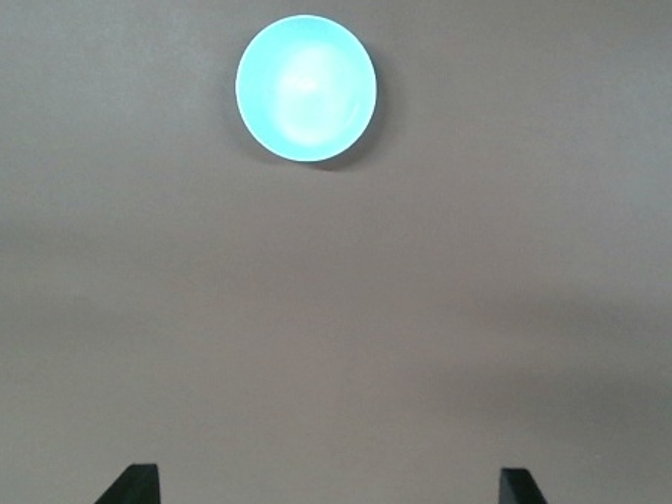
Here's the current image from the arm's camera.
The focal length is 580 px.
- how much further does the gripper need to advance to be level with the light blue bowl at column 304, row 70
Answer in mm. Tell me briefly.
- About 384 millimeters, forward only.
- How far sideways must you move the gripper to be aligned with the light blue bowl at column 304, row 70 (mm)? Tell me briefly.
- Roughly 48 millimeters to the left.
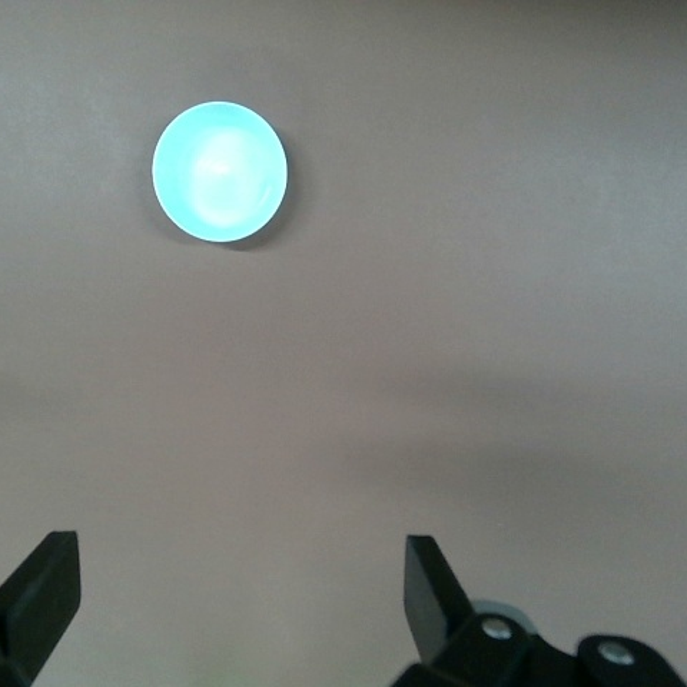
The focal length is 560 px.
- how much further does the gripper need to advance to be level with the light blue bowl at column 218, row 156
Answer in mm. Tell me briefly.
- About 385 millimeters, forward only.
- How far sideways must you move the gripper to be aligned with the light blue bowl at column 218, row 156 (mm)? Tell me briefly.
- Roughly 48 millimeters to the left.
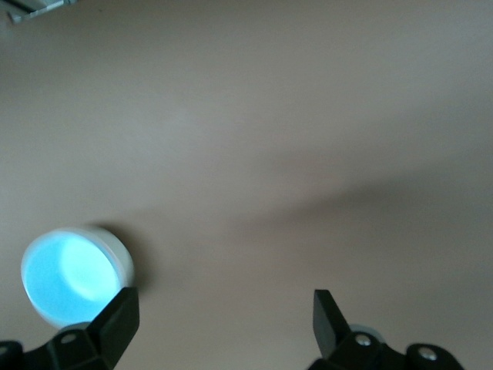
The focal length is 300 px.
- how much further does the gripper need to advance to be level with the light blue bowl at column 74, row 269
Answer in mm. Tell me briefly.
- About 235 millimeters, forward only.
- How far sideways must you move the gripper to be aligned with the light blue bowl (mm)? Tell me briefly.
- Roughly 225 millimeters to the left.
